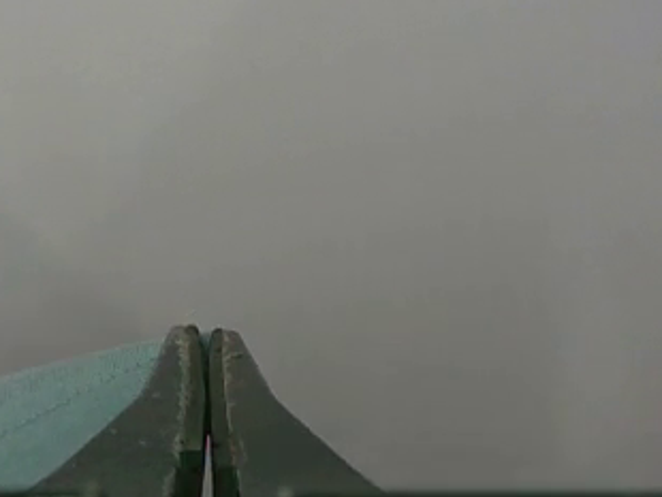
<question>Say the depth of the surface at (622,259).</question>
<answer>500mm.</answer>
<question>quick q: the surface at (148,158) farther from cam than the surface at (577,237)? Return a boolean.</question>
<answer>True</answer>
<question>Depth reading at the surface at (165,453)?</question>
<answer>88mm.</answer>
<question>Which one is closer up, the surface at (458,45) or the surface at (622,436)?</question>
<answer>The surface at (458,45).</answer>
<question>Determine the distance from the surface at (165,453) to the surface at (458,45).</question>
<answer>406mm.</answer>
<question>Please estimate how far the surface at (622,259) lies from the surface at (105,73).</question>
<answer>349mm.</answer>
<question>does the surface at (105,73) exceed 300mm in distance from the camera
Return a boolean.</question>
<answer>True</answer>
